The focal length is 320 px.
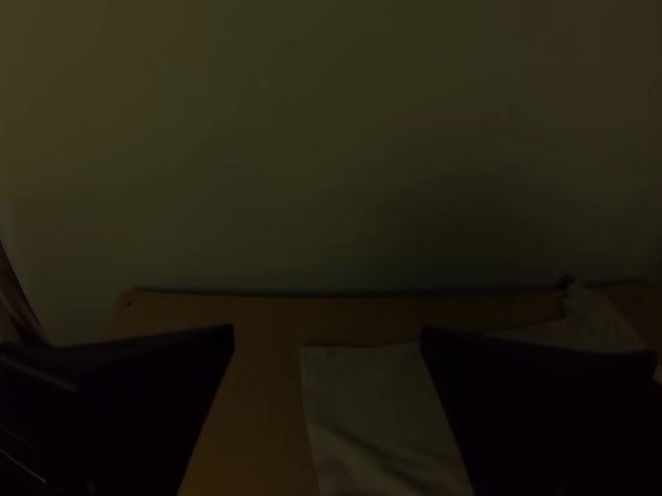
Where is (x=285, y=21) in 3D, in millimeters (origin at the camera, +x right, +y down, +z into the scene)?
(-43, -219, 247)

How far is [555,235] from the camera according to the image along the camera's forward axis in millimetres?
454

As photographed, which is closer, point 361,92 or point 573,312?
point 361,92

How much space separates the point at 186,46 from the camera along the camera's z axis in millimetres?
248

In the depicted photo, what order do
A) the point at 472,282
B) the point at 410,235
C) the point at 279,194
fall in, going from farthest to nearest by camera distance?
the point at 472,282
the point at 410,235
the point at 279,194

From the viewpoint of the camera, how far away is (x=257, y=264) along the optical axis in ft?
1.42

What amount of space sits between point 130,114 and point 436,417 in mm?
485

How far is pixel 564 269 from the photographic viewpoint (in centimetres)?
51.3

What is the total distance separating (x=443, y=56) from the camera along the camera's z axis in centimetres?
27.7

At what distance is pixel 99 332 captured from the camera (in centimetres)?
51.4

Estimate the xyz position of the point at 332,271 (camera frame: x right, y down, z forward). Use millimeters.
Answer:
(2, 33, 453)

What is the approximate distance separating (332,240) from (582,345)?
0.44 m

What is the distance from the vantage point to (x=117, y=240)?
38.4 centimetres

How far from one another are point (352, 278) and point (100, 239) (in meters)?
0.39

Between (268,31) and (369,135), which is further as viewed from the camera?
(369,135)

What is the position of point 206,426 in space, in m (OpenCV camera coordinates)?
(-0.133, 0.192, 0.284)

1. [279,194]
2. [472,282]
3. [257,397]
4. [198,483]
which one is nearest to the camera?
[198,483]

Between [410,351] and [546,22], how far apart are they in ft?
1.49

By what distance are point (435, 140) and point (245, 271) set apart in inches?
12.02

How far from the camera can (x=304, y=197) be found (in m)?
0.38

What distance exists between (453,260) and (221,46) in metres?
0.42

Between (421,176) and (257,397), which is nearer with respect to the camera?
(257,397)

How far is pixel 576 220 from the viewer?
1.435 feet
